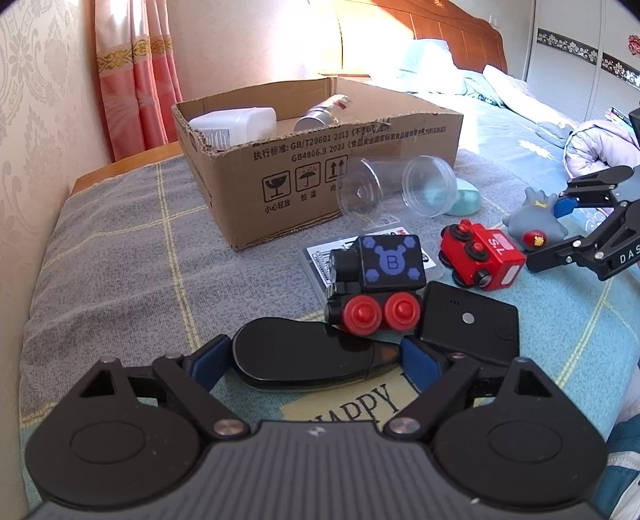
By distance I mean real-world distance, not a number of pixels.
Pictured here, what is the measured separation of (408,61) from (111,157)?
1.36 meters

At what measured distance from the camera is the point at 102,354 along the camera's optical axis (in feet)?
0.47

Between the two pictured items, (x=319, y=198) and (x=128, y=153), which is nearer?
(x=319, y=198)

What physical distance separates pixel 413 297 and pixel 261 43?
147.1 cm

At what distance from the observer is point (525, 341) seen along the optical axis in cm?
15.4

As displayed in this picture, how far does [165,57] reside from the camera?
0.68 m

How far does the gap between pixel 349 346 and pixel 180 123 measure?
248 millimetres

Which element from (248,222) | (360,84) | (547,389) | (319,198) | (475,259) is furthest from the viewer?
(360,84)

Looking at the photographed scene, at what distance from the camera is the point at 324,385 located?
131mm

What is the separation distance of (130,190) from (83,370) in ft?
0.70

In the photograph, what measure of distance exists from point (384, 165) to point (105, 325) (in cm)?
21.3

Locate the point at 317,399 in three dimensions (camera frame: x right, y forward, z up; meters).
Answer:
(0.001, 0.135, -0.063)

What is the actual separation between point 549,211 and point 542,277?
0.06 meters

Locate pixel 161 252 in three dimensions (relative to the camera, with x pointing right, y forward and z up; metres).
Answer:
(-0.118, 0.207, 0.013)

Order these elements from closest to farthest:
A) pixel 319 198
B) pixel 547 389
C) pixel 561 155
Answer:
pixel 547 389, pixel 319 198, pixel 561 155

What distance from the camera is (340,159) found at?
0.20 m

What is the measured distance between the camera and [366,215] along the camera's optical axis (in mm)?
193

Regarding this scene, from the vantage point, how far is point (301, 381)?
12.6 cm

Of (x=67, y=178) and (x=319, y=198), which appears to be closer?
(x=319, y=198)

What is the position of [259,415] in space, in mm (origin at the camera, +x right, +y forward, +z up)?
(-27, 129, -70)

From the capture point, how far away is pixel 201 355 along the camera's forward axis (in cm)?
11.0

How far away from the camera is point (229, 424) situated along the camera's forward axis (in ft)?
0.20
